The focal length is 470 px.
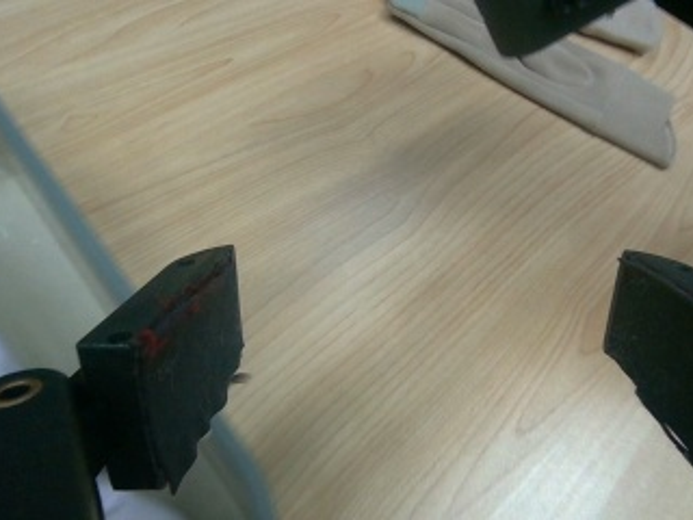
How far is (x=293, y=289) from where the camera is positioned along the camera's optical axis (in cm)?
23.9

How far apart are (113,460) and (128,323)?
1.9cm

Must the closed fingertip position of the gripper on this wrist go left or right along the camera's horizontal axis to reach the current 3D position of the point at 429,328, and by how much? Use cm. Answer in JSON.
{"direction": "right", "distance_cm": 2.4}

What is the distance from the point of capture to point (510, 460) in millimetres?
206

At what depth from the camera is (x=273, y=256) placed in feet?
0.812

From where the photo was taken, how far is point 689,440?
7.2cm

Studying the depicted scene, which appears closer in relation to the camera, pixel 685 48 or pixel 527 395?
pixel 527 395

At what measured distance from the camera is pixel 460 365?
0.745 feet

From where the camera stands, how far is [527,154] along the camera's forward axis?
1.010 feet

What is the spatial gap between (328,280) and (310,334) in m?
0.031

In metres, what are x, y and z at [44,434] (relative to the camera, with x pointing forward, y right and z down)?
(0.057, -0.035, 0.020)

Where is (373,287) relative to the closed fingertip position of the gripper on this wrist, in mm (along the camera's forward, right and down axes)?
(132, -4, 6)

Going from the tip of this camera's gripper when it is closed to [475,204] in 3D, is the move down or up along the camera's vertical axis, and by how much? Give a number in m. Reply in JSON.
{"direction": "up", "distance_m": 0.041}

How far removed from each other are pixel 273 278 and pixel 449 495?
0.423 feet

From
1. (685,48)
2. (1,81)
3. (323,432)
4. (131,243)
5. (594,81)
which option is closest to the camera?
(323,432)

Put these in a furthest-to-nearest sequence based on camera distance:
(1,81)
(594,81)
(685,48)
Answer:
(685,48), (594,81), (1,81)

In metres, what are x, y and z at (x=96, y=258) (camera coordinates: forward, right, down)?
(0.236, -0.120, -0.001)

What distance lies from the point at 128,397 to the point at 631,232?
0.997 feet

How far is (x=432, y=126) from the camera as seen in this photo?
0.311 m

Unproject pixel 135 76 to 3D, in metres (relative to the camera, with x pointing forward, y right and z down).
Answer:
(0.304, -0.131, -0.115)

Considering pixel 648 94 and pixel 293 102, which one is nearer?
pixel 293 102

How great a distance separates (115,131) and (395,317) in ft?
0.631

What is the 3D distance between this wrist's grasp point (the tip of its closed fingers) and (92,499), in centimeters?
7.9

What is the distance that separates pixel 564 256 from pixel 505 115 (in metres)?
0.116

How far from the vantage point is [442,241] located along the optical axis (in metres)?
0.264

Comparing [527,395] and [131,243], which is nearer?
[527,395]

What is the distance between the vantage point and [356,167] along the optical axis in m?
0.285
